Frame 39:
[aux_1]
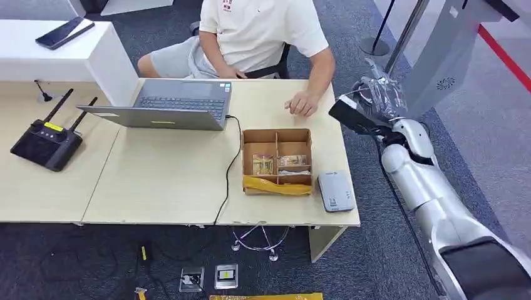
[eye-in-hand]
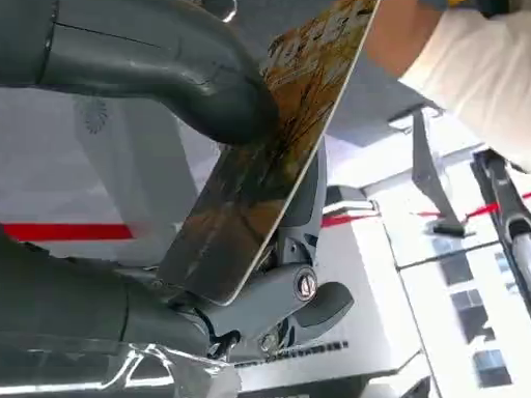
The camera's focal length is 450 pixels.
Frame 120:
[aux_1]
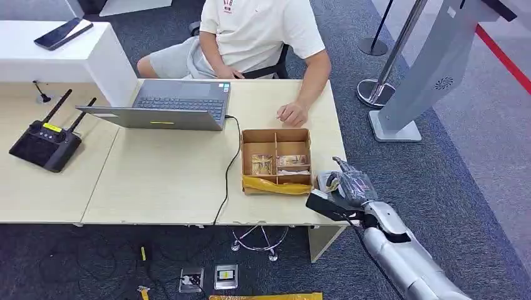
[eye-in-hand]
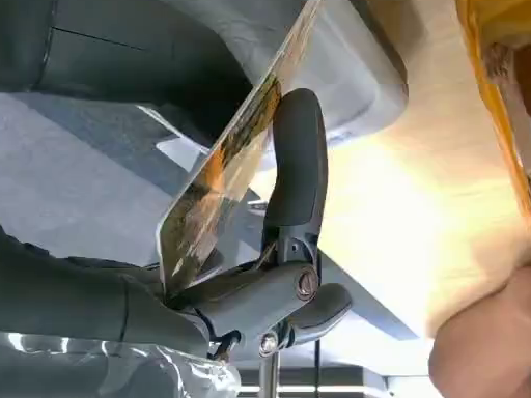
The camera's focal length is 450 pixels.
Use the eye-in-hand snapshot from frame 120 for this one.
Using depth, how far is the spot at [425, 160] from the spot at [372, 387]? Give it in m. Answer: 5.83 metres
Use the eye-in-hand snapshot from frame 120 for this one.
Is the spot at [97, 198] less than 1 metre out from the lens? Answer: no
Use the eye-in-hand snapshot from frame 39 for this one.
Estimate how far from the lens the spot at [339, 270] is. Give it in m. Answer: 5.51 metres
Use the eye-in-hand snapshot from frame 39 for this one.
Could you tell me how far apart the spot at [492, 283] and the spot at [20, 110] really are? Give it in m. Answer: 4.92 metres
